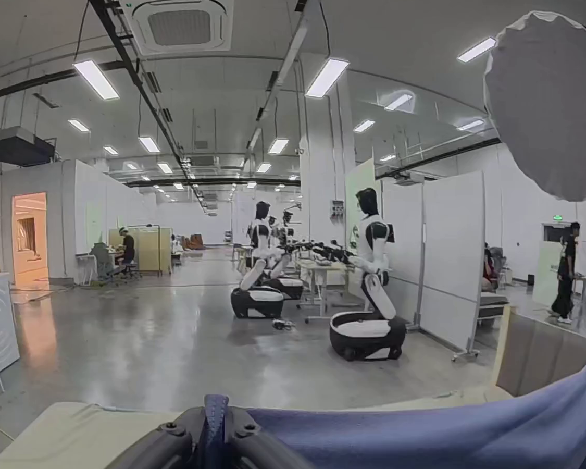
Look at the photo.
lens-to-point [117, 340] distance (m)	2.68
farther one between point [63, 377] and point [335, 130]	point [335, 130]
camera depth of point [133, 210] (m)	7.49
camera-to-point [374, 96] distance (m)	7.55
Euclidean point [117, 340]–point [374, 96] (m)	8.10
